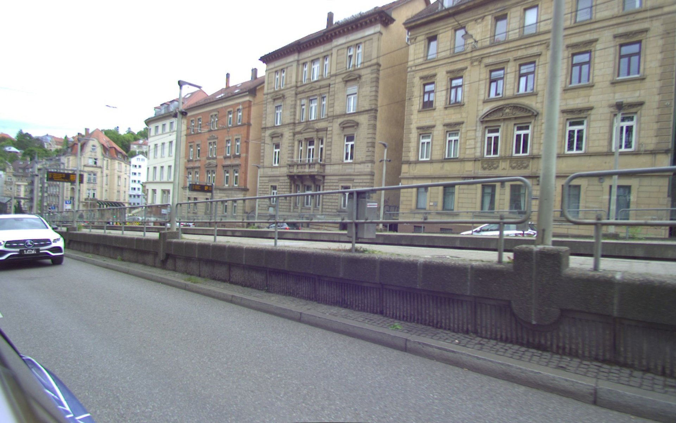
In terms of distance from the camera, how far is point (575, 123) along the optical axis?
72.1 ft

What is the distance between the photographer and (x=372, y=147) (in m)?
27.6

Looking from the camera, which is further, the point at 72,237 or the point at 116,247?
the point at 72,237

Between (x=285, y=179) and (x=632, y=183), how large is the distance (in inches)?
1021

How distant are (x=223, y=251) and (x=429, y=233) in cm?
1675

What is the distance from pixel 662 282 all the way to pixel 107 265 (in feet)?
38.7

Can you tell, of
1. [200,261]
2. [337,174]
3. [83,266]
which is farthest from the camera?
[337,174]

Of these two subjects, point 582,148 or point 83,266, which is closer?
point 83,266

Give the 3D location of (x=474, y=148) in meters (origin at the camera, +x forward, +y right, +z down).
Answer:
(22.30, 8.97, -3.83)

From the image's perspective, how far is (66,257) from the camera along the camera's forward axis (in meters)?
13.3

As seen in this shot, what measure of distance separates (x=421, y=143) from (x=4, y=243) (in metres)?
22.4

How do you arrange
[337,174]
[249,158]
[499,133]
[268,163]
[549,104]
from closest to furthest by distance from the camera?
1. [549,104]
2. [499,133]
3. [337,174]
4. [268,163]
5. [249,158]

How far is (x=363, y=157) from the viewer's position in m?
28.2

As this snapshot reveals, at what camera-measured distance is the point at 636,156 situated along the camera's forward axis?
676 inches

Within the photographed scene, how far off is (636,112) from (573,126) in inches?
102

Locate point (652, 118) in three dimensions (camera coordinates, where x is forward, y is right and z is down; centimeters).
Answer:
(1680, 1529, -424)

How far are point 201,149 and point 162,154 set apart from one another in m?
12.2

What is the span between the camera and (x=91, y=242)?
12.8m

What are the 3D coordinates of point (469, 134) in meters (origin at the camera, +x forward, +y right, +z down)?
(22.52, 8.74, -4.70)

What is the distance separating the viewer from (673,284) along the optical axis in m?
2.72

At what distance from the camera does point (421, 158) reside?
82.4 feet

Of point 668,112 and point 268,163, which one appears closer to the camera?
point 668,112

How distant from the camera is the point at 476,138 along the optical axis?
2225 cm
